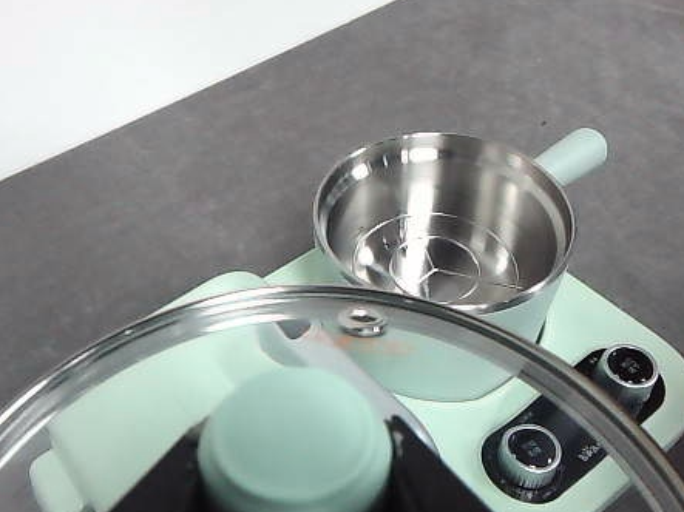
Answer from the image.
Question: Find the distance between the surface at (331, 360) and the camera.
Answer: 190 millimetres

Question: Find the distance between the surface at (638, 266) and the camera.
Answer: 597 millimetres

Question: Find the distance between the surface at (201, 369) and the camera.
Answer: 178 millimetres

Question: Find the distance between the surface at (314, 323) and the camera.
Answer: 190 millimetres

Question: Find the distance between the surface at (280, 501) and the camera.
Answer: 98 millimetres

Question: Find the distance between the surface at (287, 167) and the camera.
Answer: 689 millimetres

